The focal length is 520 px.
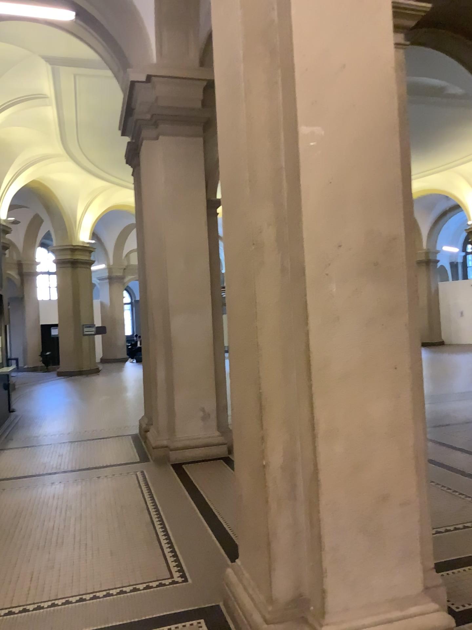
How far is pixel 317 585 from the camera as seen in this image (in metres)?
2.34

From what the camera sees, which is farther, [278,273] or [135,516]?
[135,516]

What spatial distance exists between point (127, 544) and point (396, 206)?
3.04m

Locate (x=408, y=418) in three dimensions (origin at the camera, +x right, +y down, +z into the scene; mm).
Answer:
(830, 528, 2498)

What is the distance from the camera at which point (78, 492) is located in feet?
16.4

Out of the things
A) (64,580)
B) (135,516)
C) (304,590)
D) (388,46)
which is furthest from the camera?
(135,516)

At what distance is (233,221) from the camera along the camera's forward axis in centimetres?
264

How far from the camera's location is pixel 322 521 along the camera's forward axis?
235 centimetres

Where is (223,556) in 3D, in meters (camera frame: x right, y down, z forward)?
(-0.08, 1.76, 3.70)

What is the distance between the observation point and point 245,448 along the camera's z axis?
8.98 ft

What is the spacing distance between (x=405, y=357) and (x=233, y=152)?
130 centimetres

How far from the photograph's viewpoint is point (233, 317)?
2.70m

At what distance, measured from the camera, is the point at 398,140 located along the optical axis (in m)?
2.59

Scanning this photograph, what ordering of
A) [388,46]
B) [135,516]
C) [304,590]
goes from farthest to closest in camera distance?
1. [135,516]
2. [388,46]
3. [304,590]

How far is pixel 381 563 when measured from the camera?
7.95 feet

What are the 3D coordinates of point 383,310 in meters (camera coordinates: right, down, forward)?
(0.71, 0.01, 2.47)

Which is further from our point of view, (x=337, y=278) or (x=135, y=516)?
(x=135, y=516)

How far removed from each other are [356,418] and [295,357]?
1.31 feet

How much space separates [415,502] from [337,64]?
6.93ft

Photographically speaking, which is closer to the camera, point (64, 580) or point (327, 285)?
point (327, 285)

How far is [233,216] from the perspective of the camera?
8.66ft

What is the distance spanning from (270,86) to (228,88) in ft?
0.68

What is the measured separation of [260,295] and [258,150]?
2.31 feet
